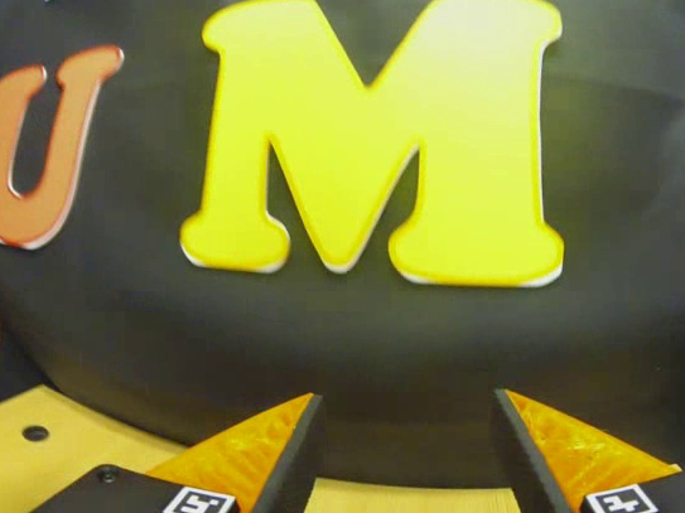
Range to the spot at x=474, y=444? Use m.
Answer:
0.376 m
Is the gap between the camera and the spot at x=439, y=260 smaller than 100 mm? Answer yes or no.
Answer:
no
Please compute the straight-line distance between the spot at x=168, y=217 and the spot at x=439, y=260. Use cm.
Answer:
27.2 cm
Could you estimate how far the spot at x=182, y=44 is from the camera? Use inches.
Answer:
14.5 in
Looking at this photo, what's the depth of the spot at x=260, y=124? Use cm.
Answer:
35.4 cm
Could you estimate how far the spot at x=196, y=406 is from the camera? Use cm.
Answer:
43.9 cm
